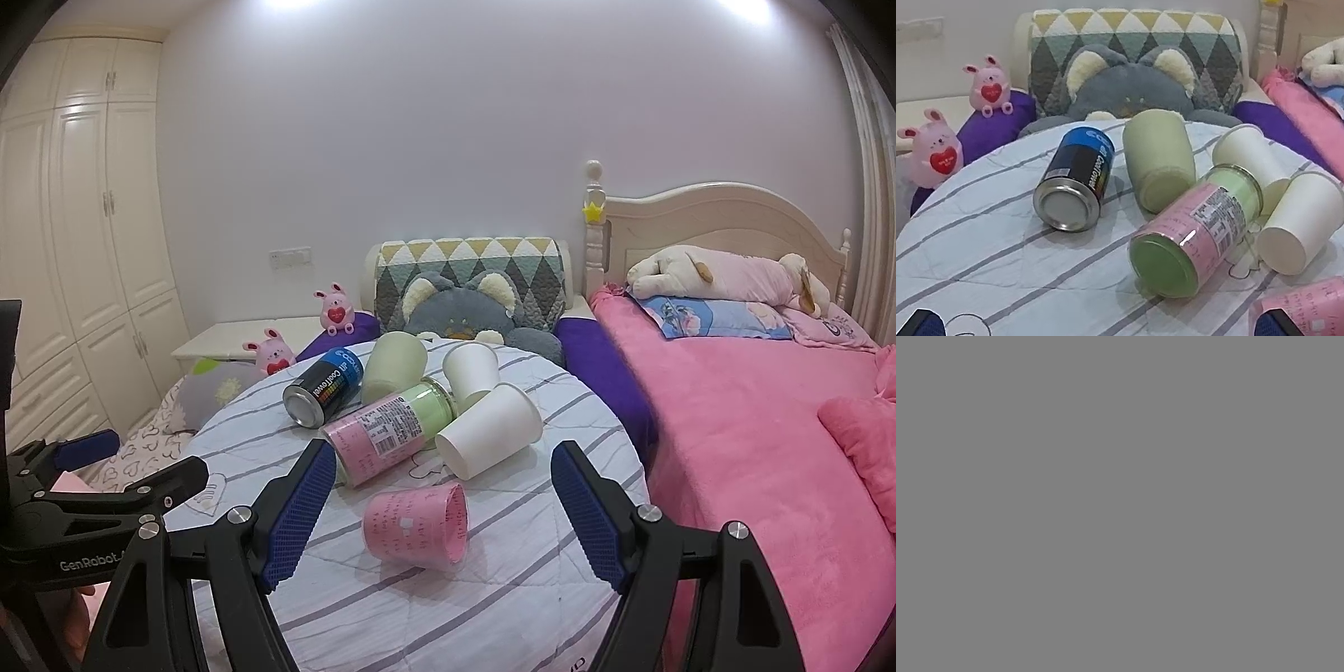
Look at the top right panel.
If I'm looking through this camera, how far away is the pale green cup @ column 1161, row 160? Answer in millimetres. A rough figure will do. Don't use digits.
three hundred sixty millimetres
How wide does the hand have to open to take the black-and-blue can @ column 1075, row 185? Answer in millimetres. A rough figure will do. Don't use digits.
fifty-eight millimetres
